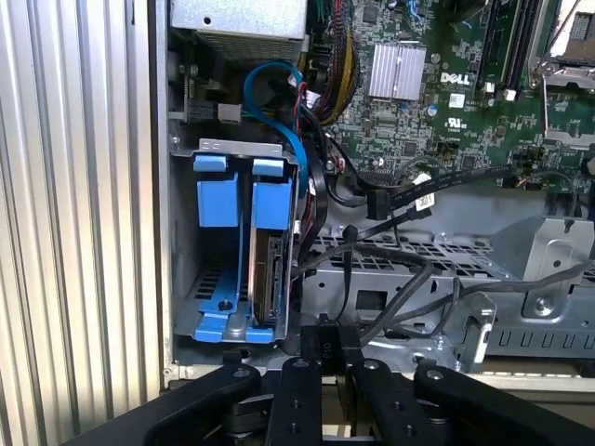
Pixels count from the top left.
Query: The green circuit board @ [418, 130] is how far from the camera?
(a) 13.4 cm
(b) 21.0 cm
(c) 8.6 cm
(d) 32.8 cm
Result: (d) 32.8 cm
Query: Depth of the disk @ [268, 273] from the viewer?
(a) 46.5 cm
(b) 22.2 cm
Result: (b) 22.2 cm
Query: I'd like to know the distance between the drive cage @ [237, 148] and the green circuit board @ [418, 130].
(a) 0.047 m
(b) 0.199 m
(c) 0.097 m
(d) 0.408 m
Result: (b) 0.199 m
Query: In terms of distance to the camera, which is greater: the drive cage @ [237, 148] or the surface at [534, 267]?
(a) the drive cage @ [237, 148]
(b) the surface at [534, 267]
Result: (b) the surface at [534, 267]
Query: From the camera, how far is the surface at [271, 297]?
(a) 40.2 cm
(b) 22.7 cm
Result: (b) 22.7 cm
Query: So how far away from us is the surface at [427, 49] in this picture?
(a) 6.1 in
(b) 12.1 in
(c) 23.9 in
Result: (b) 12.1 in
